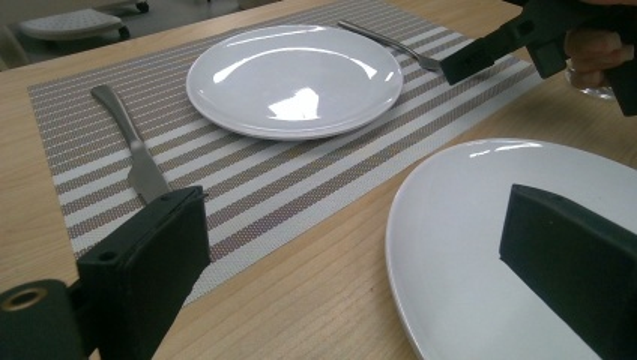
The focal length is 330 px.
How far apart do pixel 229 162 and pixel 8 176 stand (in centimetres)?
16.0

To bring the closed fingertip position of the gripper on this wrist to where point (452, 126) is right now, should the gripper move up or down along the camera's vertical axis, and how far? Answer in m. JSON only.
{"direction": "up", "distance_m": 0.053}

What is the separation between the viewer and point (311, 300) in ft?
0.584

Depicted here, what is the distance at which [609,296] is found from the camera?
0.063 meters

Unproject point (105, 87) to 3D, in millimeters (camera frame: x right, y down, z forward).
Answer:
(-203, -87, 306)

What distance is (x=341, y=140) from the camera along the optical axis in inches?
10.54

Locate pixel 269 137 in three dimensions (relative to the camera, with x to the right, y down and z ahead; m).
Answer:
(-0.037, -0.032, 0.243)

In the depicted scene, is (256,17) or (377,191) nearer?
(377,191)

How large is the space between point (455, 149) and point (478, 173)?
2.4cm

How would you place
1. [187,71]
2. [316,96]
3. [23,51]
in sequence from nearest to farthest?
[316,96] < [187,71] < [23,51]

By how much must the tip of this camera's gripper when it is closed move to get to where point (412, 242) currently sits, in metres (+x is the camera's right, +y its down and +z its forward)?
(0.044, 0.029, 0.073)

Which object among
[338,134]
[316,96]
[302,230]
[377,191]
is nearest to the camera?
[302,230]

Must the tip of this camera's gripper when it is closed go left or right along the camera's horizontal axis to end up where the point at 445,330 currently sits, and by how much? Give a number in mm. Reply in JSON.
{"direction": "right", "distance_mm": 53}

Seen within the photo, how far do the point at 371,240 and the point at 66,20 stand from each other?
1.971m

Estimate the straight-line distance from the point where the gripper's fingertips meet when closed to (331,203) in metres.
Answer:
0.111

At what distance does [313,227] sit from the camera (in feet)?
0.691

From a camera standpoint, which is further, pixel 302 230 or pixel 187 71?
pixel 187 71

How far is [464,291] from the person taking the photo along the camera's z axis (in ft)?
0.589

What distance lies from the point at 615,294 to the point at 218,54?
34.7 cm

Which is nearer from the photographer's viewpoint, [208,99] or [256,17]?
[208,99]

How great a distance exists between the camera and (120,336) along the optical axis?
0.060 meters

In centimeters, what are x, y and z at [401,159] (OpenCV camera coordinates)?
(6.4, -1.5, 25.3)

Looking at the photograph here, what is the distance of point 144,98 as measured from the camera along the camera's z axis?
12.03 inches

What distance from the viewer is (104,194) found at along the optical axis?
22.7 centimetres

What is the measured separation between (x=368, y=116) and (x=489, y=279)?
14.4 cm

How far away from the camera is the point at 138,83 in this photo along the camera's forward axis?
0.324 meters

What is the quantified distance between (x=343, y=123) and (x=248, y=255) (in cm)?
12.3
